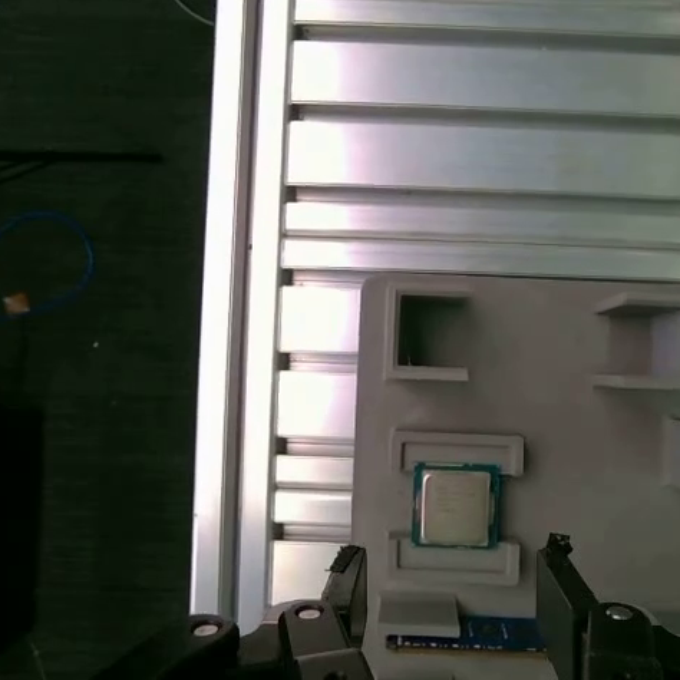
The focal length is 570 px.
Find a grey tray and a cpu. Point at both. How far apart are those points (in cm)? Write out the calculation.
Grey tray: at (564, 465), depth ≈ 26.1 cm
Cpu: at (458, 505), depth ≈ 24.6 cm
Gap across the image ≈ 5.2 cm
Depth gap = 26.1 − 24.6 = 1.5 cm
Distance = √(gap across the image² + depth gap²) = √(5.2² + 1.5²) = 5.4 cm
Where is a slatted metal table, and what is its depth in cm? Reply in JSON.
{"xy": [535, 151], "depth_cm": 27.2}
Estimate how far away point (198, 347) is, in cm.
112.8
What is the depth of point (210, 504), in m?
0.267
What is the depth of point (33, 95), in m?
1.156
